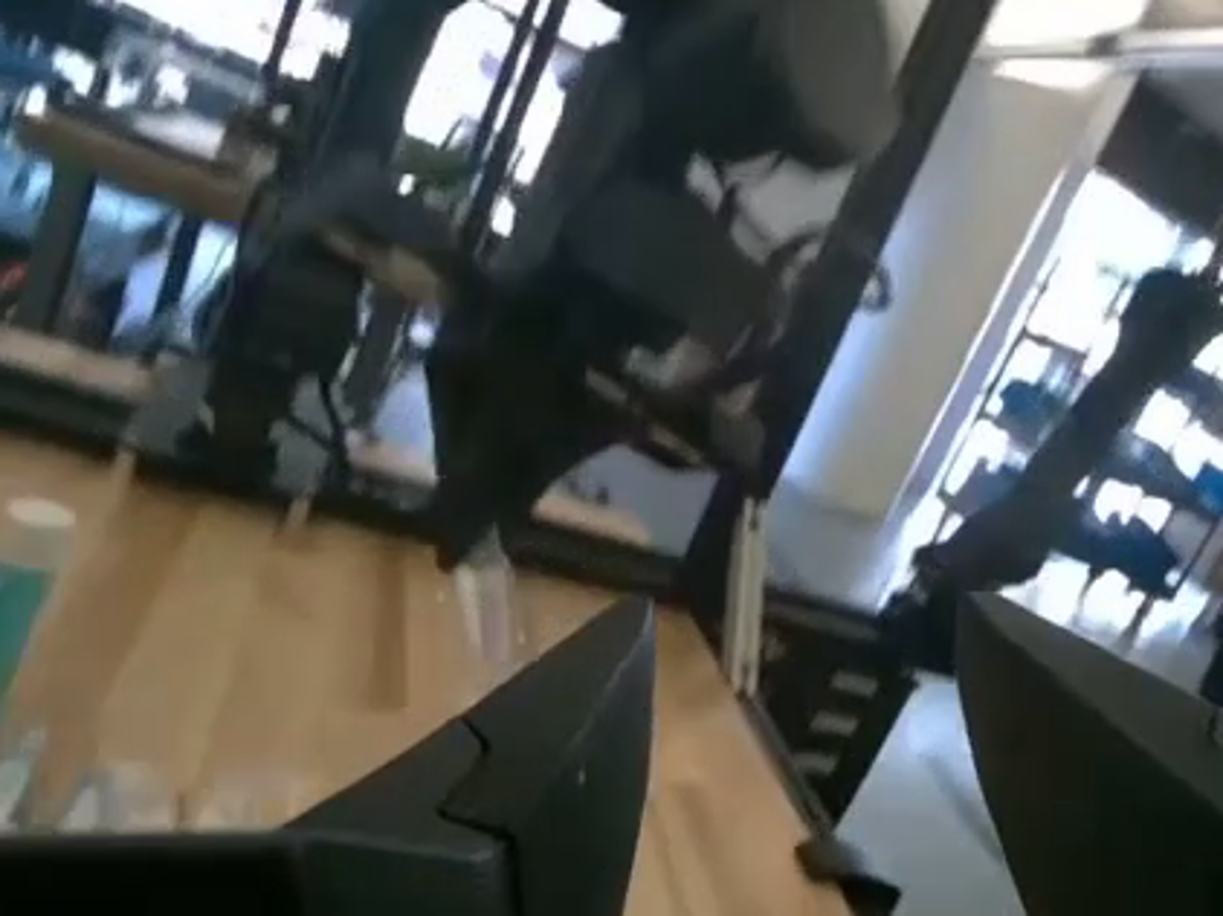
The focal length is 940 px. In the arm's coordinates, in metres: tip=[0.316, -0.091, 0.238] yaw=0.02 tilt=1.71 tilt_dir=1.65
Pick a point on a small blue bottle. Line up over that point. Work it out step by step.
Small blue bottle: pixel (24, 558)
Spot straight below the gripper: below the image
Error right in the image ≈ -0.223 m
Error up in the image ≈ 0.229 m
Image right, in the arm's axes = (cos(yaw), sin(yaw)) = (cos(0.02), sin(0.02)) = (1.000, 0.020)
Image up, in the arm's axes = (-sin(yaw), cos(yaw)) = (-0.020, 1.000)
Move = error right × image right + error up × image up = -0.223 × (1.000, 0.020) + 0.229 × (-0.020, 1.000) = (-0.228, 0.225) m
Goal = tip + move = (0.316, -0.091) + (-0.228, 0.225) = (0.088, 0.134) m
Distance to move = √((-0.228)² + 0.225²) = 0.320 m
Lined up before moving (within 0.02 m)? 0.320 ≥ 0.02, so no
